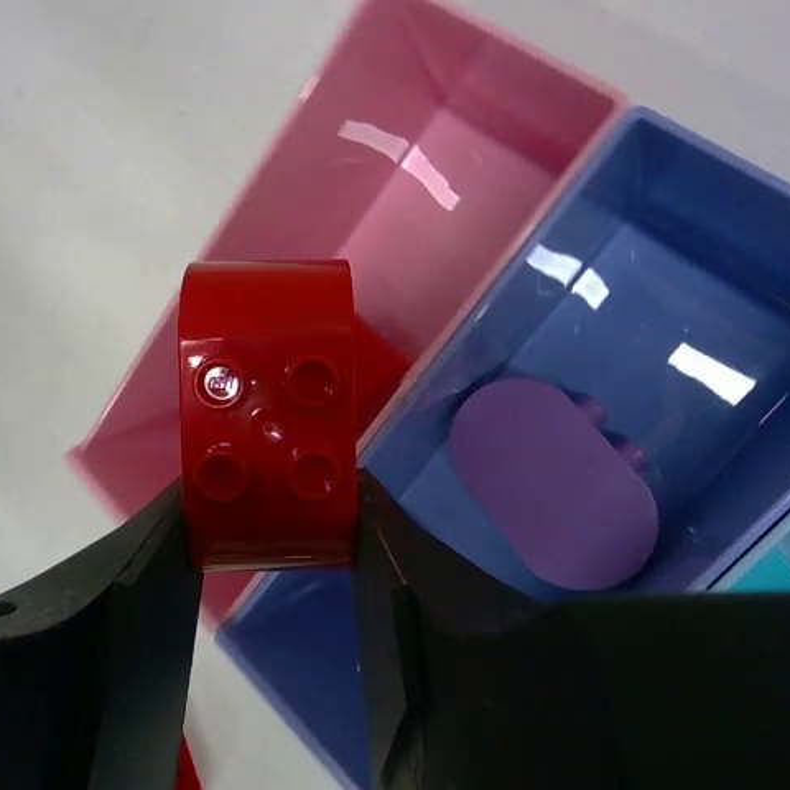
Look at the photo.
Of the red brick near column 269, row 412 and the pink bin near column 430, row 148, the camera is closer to the red brick.
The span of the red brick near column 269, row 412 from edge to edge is 1.2 in.
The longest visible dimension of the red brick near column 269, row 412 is 2.2 in.
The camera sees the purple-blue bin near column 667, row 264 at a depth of 7.6 in.
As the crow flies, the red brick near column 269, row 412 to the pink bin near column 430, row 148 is 6.0 in.
